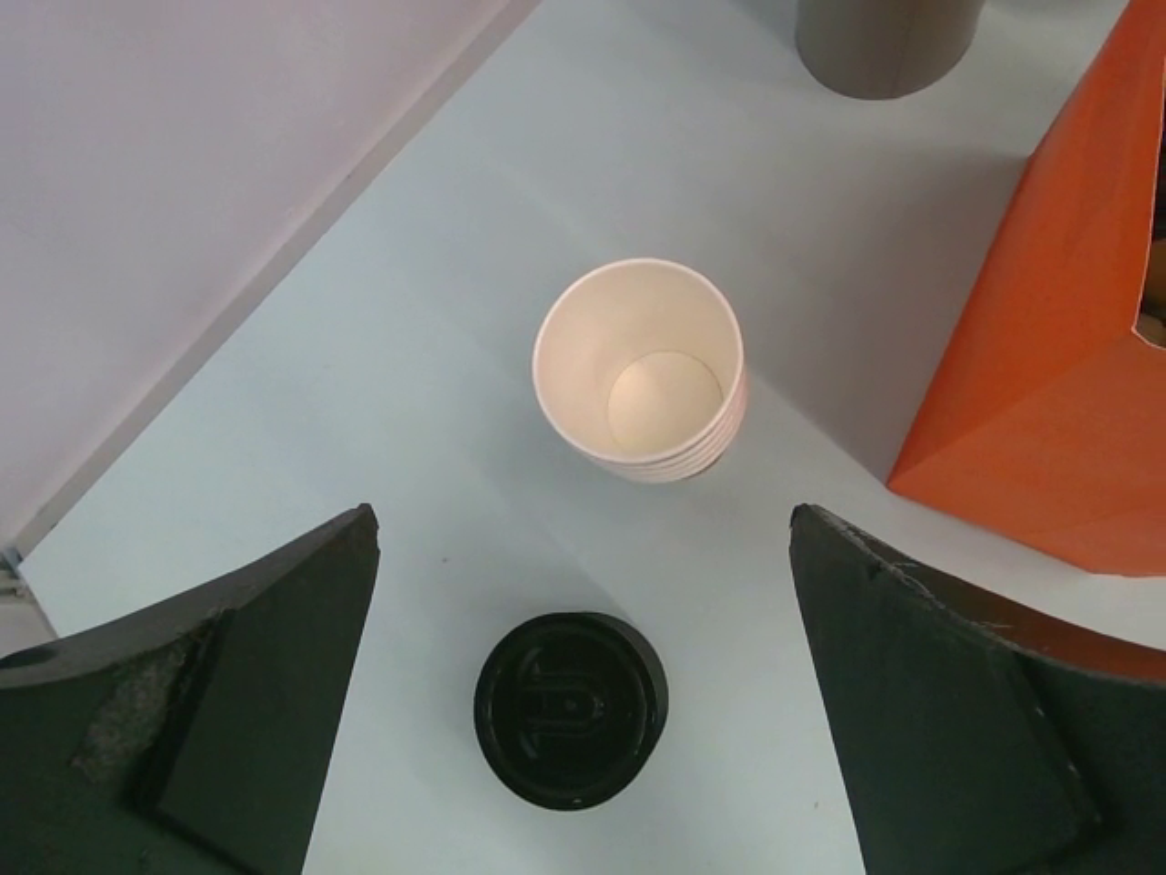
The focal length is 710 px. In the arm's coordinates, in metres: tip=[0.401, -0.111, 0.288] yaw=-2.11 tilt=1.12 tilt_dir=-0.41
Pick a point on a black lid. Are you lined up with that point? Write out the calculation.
Black lid: at (572, 688)
Spot straight below the gripper: (714, 575)
Gap right in the picture ≈ -0.064 m
Gap up in the picture ≈ -0.056 m
Picture right, in the arm's axes = (cos(yaw), sin(yaw)) = (cos(-2.11), sin(-2.11)) = (-0.513, -0.858)
Picture up, in the arm's axes = (-sin(yaw), cos(yaw)) = (0.858, -0.513)
Move = gap right × picture right + gap up × picture up = -0.064 × (-0.513, -0.858) + (-0.056) × (0.858, -0.513) = (-0.015, 0.084) m
Goal = tip + move = (0.401, -0.111) + (-0.015, 0.084) = (0.386, -0.027) m
Distance to move = √((-0.015)² + 0.084²) = 0.085 m
Lined up (within 0.02 m)? 0.085 ≥ 0.02, so no
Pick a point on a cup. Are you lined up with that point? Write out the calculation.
Cup: at (642, 383)
Spot straight below the gripper: (714, 575)
Gap right in the picture ≈ -0.028 m
Gap up in the picture ≈ 0.099 m
Picture right, in the arm's axes = (cos(yaw), sin(yaw)) = (cos(-2.11), sin(-2.11)) = (-0.513, -0.858)
Picture up, in the arm's axes = (-sin(yaw), cos(yaw)) = (0.858, -0.513)
Move = gap right × picture right + gap up × picture up = -0.028 × (-0.513, -0.858) + 0.099 × (0.858, -0.513) = (0.099, -0.027) m
Goal = tip + move = (0.401, -0.111) + (0.099, -0.027) = (0.500, -0.138) m
Distance to move = √(0.099² + (-0.027)²) = 0.103 m
Lined up (within 0.02 m)? 0.103 ≥ 0.02, so no
